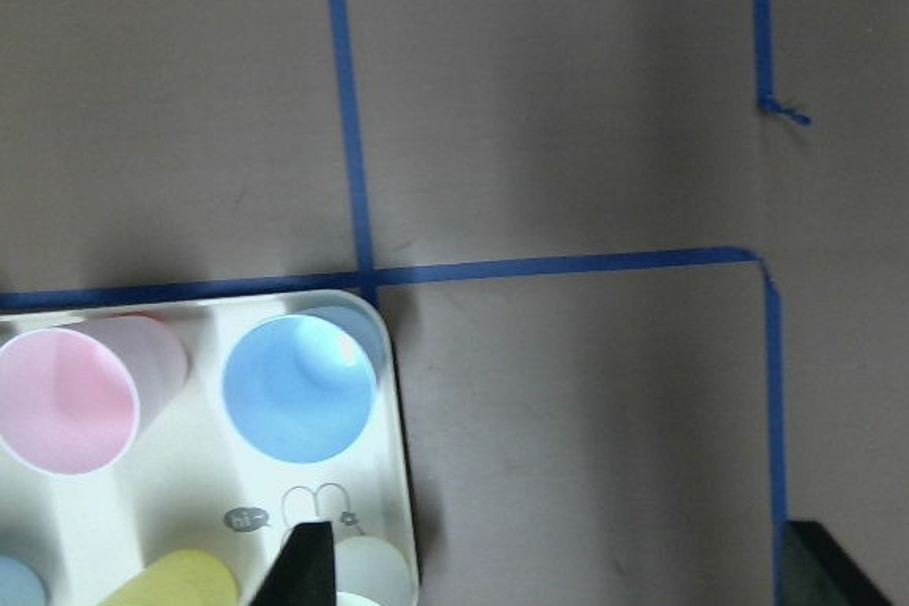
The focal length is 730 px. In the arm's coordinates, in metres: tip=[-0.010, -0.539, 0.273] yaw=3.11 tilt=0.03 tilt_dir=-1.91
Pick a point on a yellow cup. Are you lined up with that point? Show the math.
Yellow cup: pixel (186, 586)
Going straight down, the gripper lands at: (527, 331)
Gap right in the picture ~ -0.195 m
Gap up in the picture ~ -0.133 m
Picture right, in the arm's axes = (cos(yaw), sin(yaw)) = (cos(3.11), sin(3.11)) = (-1.000, 0.032)
Picture up, in the arm's axes = (-sin(yaw), cos(yaw)) = (-0.032, -1.000)
Move = gap right * picture right + gap up * picture up = -0.195 * (-1.000, 0.032) + (-0.133) * (-0.032, -1.000) = (0.199, 0.127) m
Goal = tip + move = (-0.010, -0.539) + (0.199, 0.127) = (0.189, -0.412) m
Length of the move = sqrt(0.199**2 + 0.127**2) = 0.236 m
Lined up (within 0.02 m)? 0.236 >= 0.02, so no
